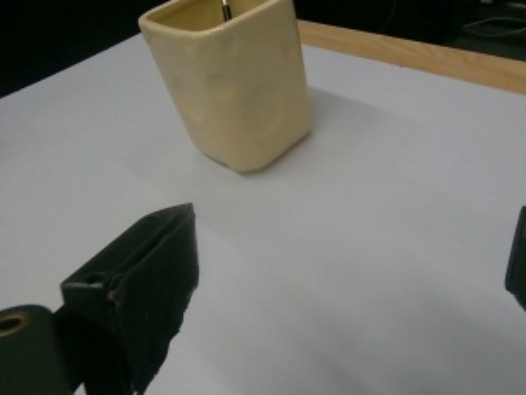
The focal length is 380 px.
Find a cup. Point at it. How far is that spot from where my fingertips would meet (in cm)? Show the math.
Where the fingertips would meet: at (343, 229), depth ≈ 11.2 cm
Cup: at (229, 63), depth ≈ 22.4 cm
Ahead = object depth - fingertip depth = 22.4 - 11.2 = 11.2 cm
Right of the fingertips ≈ -5.9 cm
Down from the fingertips ≈ -9.3 cm
Total distance = √(ahead² + right² + down²) = √(11.2² + (-5.9)² + (-9.3)²) = 15.7 cm
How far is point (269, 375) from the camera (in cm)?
18.5
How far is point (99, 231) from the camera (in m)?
0.27
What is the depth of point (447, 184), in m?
0.26
